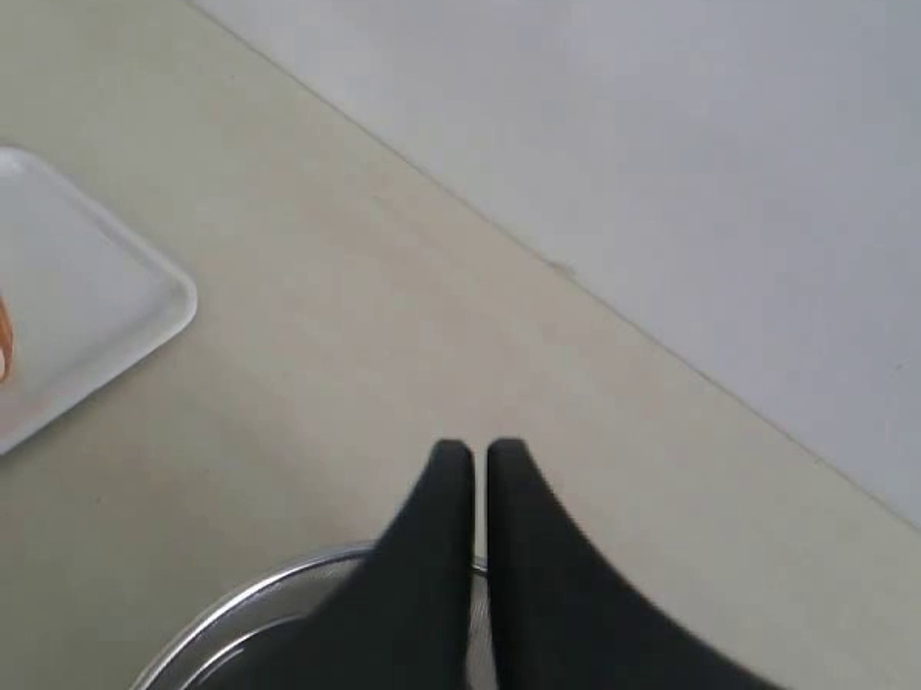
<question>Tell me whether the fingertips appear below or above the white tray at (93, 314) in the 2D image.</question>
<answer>below</answer>
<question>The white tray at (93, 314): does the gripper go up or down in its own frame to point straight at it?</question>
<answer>down</answer>
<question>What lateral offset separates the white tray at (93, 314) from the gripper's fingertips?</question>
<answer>20.4 centimeters left</answer>
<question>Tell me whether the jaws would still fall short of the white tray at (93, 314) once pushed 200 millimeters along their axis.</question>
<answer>yes</answer>
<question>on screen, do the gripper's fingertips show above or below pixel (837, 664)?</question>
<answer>above</answer>
